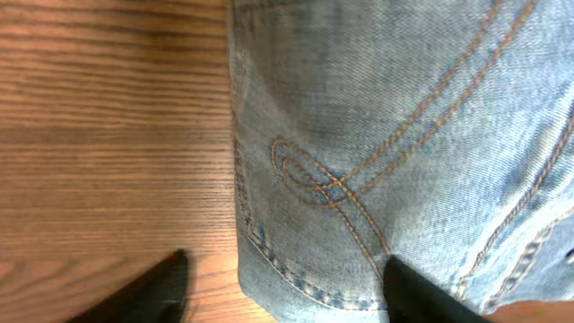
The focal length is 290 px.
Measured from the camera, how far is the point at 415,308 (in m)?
0.070

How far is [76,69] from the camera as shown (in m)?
0.128

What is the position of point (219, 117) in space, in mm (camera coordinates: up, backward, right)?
(23, -145, -34)

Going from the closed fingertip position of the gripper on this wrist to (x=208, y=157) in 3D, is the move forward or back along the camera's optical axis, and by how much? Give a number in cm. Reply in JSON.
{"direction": "forward", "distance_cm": 6.1}

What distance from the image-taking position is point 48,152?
0.146 m

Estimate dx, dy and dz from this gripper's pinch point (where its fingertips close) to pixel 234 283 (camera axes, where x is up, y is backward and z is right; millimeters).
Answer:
(-55, -116, -38)

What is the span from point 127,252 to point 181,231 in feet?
0.132

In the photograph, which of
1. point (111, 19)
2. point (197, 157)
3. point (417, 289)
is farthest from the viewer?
point (197, 157)

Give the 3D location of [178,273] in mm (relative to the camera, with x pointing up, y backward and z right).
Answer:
(-32, -84, -32)

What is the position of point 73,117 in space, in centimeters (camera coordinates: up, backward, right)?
(2.1, -13.9, -10.3)

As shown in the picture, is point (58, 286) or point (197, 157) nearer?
point (197, 157)

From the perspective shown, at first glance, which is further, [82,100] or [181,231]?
[181,231]

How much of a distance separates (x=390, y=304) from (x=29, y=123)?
0.174 m

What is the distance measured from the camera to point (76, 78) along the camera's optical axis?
0.130 meters

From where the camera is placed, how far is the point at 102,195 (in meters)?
0.162

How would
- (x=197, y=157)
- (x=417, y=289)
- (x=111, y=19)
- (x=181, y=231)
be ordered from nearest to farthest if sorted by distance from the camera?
(x=417, y=289) → (x=111, y=19) → (x=197, y=157) → (x=181, y=231)

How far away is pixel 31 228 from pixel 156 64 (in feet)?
0.428

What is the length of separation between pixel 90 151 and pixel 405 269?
155 millimetres

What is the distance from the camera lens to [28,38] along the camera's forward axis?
120 mm

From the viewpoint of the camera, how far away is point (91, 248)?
182mm

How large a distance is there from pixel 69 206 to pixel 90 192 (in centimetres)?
1.7

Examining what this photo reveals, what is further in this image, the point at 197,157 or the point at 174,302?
the point at 197,157

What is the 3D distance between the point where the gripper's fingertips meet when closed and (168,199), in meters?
0.101

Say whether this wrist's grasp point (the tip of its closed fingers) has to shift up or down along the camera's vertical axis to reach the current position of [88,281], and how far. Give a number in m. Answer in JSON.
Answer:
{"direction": "down", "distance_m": 0.047}

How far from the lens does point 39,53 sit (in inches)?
4.85

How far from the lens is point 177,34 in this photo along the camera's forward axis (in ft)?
0.408

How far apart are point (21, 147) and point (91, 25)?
75 mm
